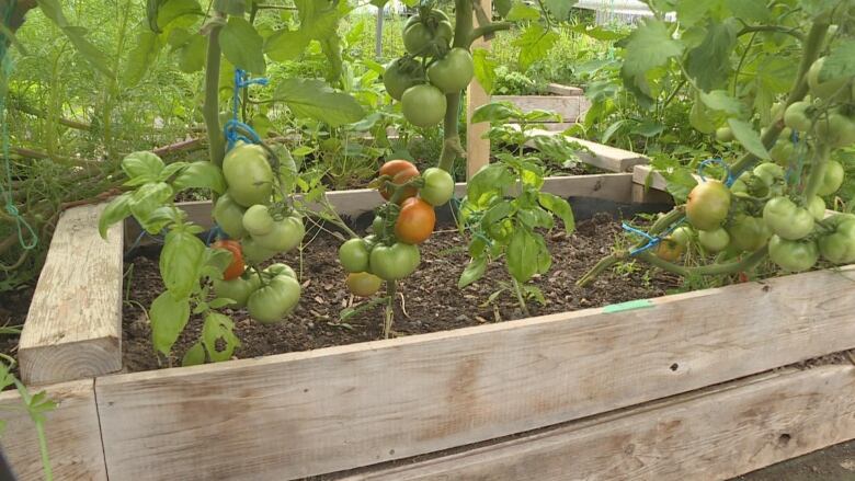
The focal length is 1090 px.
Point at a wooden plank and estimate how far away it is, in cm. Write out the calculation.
Pixel: (375, 199)
Opposite edges: (125, 226), (629, 182)
Apparent size = √((629 - 125)² + (226 - 182)²) = 506 px
Physical size ≈ 117.5 cm
Distance = focal length · physical size / apparent size = 1090 · 117.5 / 506 = 253.1 cm
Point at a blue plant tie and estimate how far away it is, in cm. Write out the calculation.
Pixel: (235, 123)
Opposite edges: (230, 149), (246, 72)
Apparent size = √((246 - 230)² + (149 - 72)²) = 79 px
Physical size ≈ 10.9 cm
Distance = focal length · physical size / apparent size = 1090 · 10.9 / 79 = 150.4 cm
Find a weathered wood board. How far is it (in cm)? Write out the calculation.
Pixel: (76, 305)
Opposite edges: (58, 381), (95, 206)
Apparent size = √((95 - 58)² + (381 - 206)²) = 179 px
Physical size ≈ 25.1 cm
Distance = focal length · physical size / apparent size = 1090 · 25.1 / 179 = 152.8 cm
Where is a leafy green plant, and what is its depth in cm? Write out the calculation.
Pixel: (511, 213)
Opposite edges: (506, 103), (526, 313)
Apparent size = √((526 - 506)² + (313 - 103)²) = 211 px
Physical size ≈ 34.8 cm
Distance = focal length · physical size / apparent size = 1090 · 34.8 / 211 = 179.8 cm
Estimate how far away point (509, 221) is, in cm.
181.2
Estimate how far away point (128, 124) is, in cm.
207.8
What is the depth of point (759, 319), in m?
1.893
